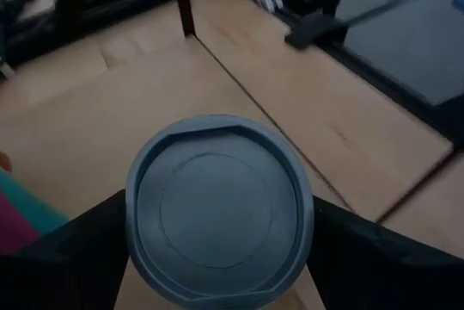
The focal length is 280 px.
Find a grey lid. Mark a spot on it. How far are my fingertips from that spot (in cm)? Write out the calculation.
Where the fingertips would meet: pixel (220, 206), depth ≈ 11.0 cm
Grey lid: pixel (220, 198), depth ≈ 8.9 cm
Forward = object depth − fingertip depth = 8.9 − 11.0 = -2.1 cm
Right of the fingertips ≈ -0.2 cm
Down from the fingertips ≈ -0.6 cm
Straight-line distance = √(forward² + right² + down²) = √((-2.1)² + (-0.2)² + (-0.6)²) = 2.2 cm
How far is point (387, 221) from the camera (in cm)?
17.0
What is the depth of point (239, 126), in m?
0.088
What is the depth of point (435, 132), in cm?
19.9
